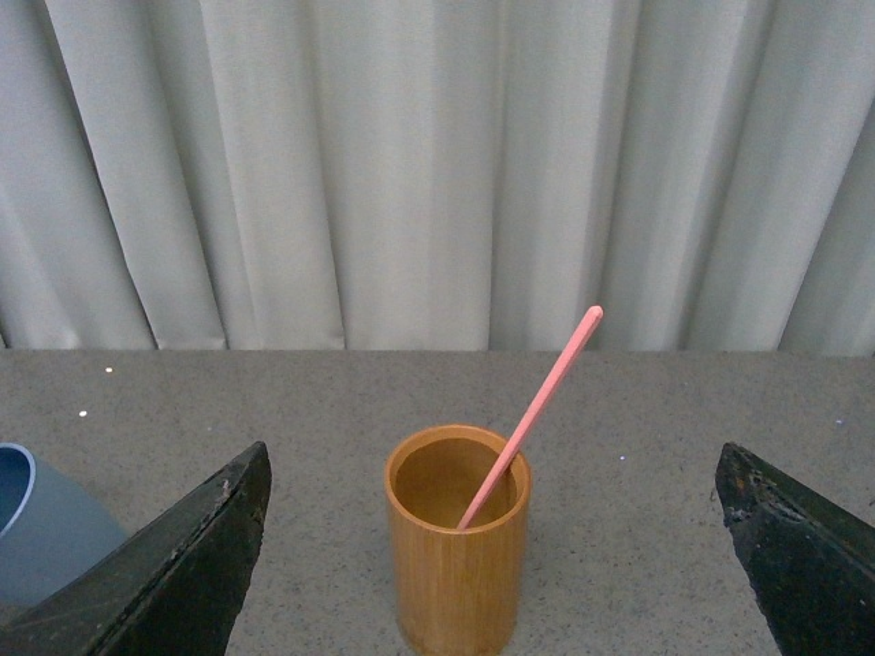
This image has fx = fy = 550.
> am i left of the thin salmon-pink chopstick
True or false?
True.
